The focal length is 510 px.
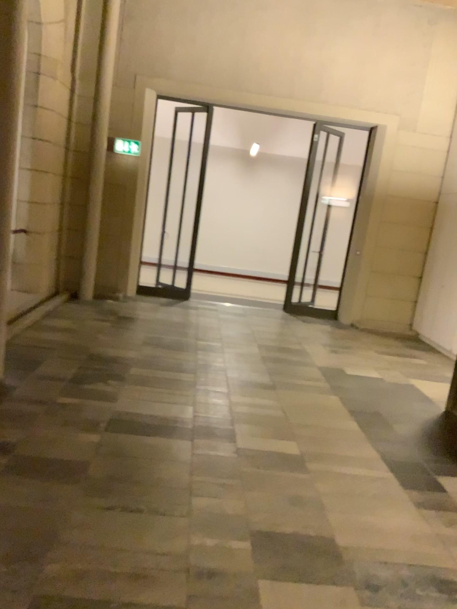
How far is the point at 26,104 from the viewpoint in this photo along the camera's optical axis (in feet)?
12.9

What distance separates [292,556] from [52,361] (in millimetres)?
2875

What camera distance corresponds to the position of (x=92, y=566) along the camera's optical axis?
2184mm

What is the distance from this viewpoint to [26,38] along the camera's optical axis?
372cm

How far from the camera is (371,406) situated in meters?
4.60

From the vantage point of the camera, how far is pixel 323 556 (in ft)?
8.13

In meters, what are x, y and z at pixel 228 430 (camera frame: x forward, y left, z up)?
(3.69, -0.01, -0.96)

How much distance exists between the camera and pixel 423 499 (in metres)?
3.15

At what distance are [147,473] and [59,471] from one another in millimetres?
489

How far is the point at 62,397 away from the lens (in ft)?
12.6

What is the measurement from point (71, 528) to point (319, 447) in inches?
73.7

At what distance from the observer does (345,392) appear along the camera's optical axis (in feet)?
15.9

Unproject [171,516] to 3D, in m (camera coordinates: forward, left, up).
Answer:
(2.60, 0.29, -1.11)

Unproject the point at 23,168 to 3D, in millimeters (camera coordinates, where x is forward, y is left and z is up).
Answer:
(3988, 1592, 1007)

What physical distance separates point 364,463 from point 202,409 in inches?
49.9

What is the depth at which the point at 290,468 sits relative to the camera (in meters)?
3.28

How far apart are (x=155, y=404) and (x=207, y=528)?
151 centimetres
